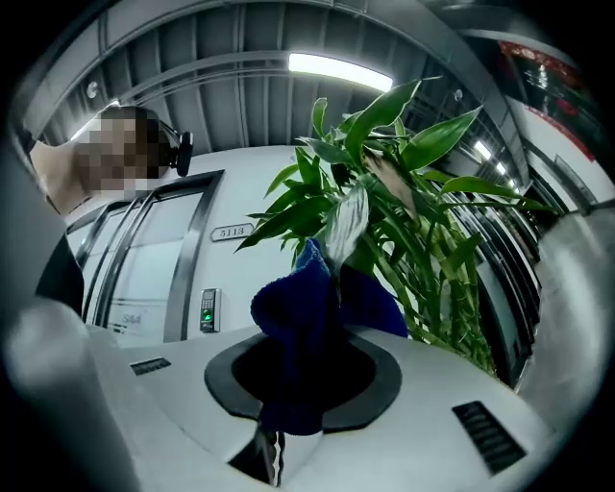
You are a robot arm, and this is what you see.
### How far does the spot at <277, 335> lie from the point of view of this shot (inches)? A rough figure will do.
It's about 3 in away.

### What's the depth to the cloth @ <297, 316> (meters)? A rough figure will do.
Depth: 0.08 m.

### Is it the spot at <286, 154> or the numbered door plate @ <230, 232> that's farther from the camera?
The spot at <286, 154> is further.

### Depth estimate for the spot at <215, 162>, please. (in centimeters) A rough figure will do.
About 137 cm.

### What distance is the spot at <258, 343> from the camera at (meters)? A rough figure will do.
The spot at <258, 343> sits about 0.07 m away.

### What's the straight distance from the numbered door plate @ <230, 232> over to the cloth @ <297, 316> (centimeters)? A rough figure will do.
Best guess: 86 cm.

